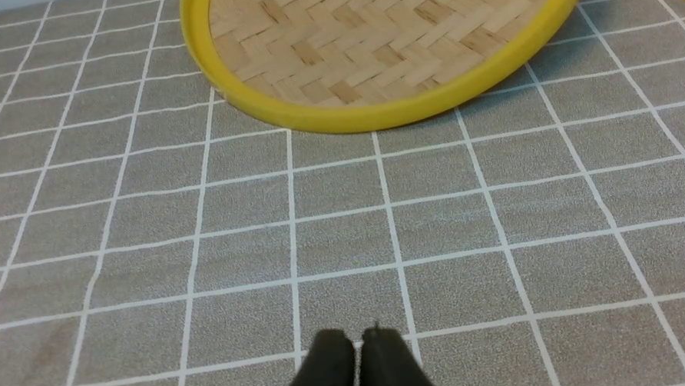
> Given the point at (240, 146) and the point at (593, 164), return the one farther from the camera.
point at (240, 146)
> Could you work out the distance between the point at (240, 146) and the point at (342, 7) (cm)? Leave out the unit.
12.7
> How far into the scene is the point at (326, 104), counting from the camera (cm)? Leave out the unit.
39.6
